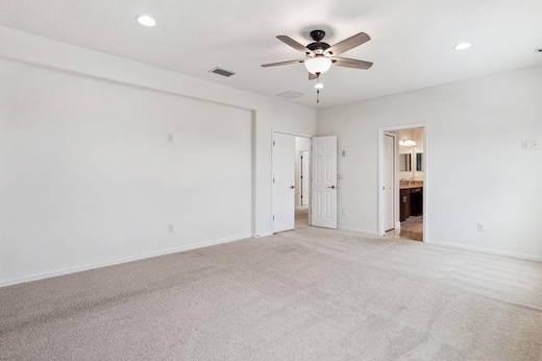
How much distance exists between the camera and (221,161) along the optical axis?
5.10 metres

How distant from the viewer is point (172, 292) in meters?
3.01

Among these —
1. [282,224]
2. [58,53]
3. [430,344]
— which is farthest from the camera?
[282,224]

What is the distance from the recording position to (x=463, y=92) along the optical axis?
438 centimetres

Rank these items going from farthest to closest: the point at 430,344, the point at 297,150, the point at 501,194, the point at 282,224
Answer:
the point at 297,150
the point at 282,224
the point at 501,194
the point at 430,344

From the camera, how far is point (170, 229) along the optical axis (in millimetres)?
4499

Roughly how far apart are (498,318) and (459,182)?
268cm

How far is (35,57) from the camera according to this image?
3276 millimetres

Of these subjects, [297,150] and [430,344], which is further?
[297,150]

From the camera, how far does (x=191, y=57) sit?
3.80 meters

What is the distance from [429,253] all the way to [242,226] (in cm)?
321

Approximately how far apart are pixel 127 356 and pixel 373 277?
258cm

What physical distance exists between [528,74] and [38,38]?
20.5 ft

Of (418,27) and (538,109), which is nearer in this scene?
(418,27)

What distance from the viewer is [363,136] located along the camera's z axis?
18.8 feet

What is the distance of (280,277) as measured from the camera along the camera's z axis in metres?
3.38

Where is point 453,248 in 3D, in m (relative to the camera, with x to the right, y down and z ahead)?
(2.97, 1.11, 4.48)

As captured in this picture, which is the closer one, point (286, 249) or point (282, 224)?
point (286, 249)

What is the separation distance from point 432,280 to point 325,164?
3.53 m

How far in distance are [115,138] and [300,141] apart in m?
6.63

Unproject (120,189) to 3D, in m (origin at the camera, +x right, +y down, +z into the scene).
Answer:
(-2.07, 0.12, 4.01)

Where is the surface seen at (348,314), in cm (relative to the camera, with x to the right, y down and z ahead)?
(68, 117, 247)

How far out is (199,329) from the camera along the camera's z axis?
2.30 meters
